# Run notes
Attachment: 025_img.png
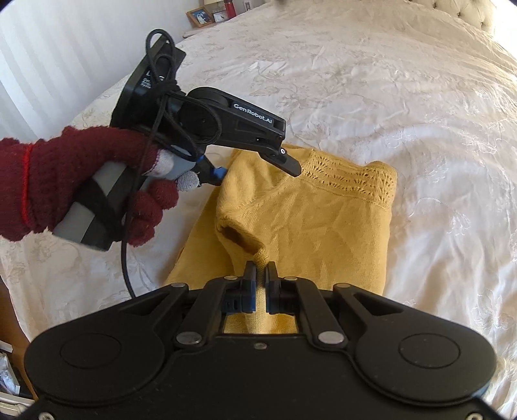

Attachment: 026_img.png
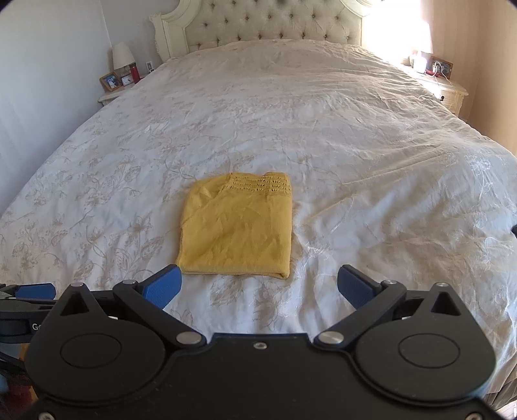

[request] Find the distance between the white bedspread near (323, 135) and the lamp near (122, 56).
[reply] 194.8 centimetres
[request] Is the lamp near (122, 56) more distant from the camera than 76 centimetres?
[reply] yes
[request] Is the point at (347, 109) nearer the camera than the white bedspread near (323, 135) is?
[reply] no
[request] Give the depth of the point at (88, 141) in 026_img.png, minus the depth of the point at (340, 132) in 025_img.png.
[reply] 47.6 centimetres
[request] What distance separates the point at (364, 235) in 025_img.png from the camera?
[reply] 20.8 centimetres
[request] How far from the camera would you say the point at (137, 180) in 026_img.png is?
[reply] 57.8 centimetres
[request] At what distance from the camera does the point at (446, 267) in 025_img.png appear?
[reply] 19.2 centimetres
